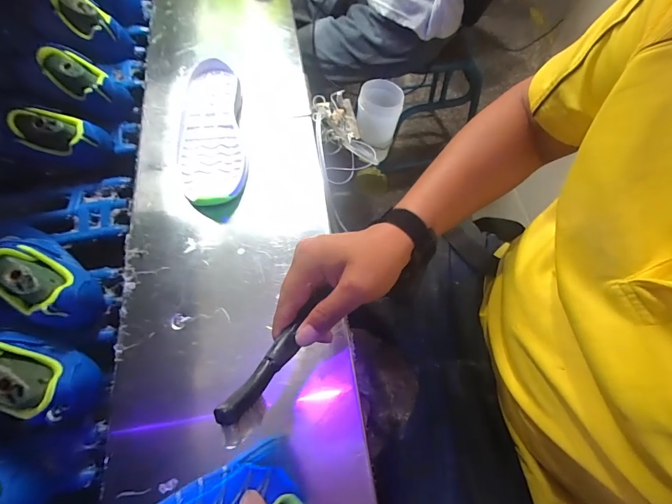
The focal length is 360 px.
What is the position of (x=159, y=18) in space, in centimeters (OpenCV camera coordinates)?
(-29.2, -39.2, 60.2)

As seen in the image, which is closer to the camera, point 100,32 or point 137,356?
point 137,356

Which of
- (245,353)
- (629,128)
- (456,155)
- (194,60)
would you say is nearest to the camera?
(629,128)

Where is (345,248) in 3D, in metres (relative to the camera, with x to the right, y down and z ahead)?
(0.009, -0.004, 0.294)

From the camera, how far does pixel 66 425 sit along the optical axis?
0.40 m

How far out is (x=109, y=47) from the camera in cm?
60.2

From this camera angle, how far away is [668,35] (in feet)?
0.63

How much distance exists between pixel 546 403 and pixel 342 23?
2.703 feet

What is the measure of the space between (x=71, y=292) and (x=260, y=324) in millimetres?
201

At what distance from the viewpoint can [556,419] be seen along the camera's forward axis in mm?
297

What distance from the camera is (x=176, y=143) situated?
1.664 ft

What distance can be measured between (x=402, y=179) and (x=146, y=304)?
3.325 ft

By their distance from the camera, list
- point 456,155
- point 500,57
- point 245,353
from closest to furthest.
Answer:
point 456,155
point 245,353
point 500,57

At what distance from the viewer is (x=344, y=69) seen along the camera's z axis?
2.701ft

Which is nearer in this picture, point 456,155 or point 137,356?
point 456,155

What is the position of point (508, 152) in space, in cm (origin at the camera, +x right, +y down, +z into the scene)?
(18.2, -10.5, 36.1)

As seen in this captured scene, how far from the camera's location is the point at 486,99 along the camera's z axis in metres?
1.42

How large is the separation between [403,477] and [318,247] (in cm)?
34.8

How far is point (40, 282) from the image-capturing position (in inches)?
15.44

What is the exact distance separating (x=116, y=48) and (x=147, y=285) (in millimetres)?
438

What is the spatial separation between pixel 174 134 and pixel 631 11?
0.52 metres

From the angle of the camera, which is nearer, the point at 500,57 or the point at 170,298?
the point at 170,298

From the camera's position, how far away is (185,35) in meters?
0.59
